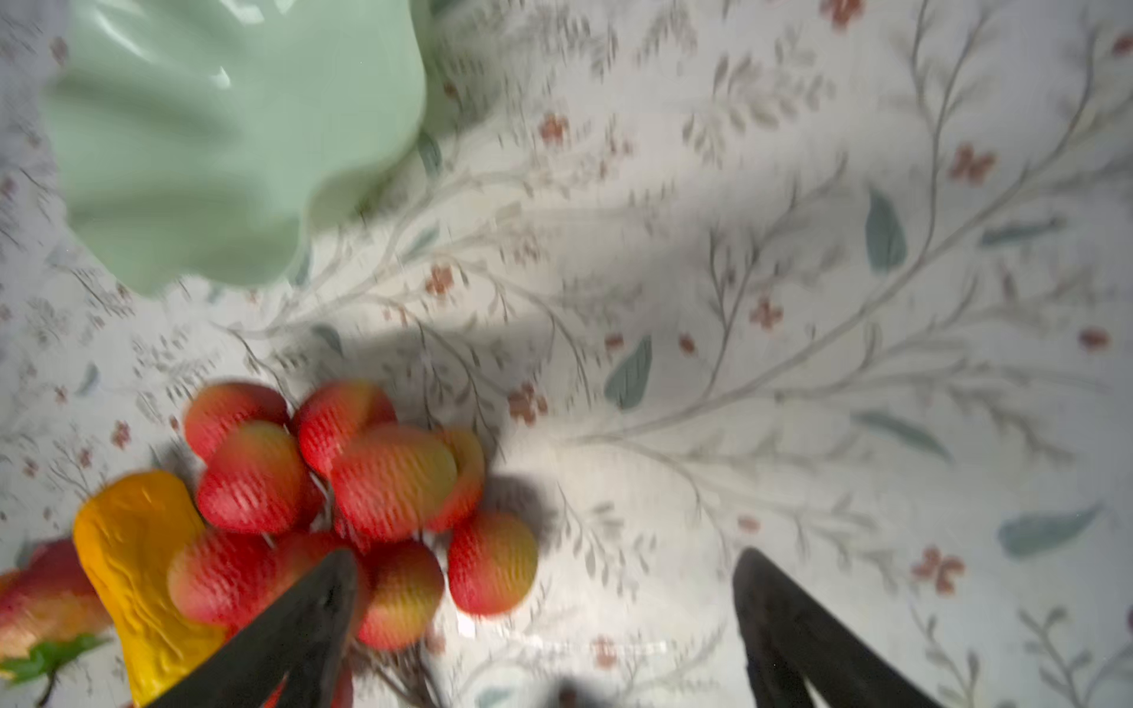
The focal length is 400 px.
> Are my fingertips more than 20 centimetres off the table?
No
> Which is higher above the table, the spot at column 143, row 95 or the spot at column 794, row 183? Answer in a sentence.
The spot at column 143, row 95 is higher.
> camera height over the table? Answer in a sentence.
The camera is at 18.0 centimetres.
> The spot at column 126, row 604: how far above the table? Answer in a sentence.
It's 4.2 centimetres up.
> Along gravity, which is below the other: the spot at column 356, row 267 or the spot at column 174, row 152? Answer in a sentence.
The spot at column 356, row 267 is lower.
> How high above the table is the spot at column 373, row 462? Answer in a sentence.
It's 7.0 centimetres up.
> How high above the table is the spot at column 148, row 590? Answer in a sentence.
It's 3.7 centimetres up.
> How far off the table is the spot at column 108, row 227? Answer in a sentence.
Its height is 4.5 centimetres.
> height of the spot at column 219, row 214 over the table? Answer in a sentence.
Its height is 1.5 centimetres.
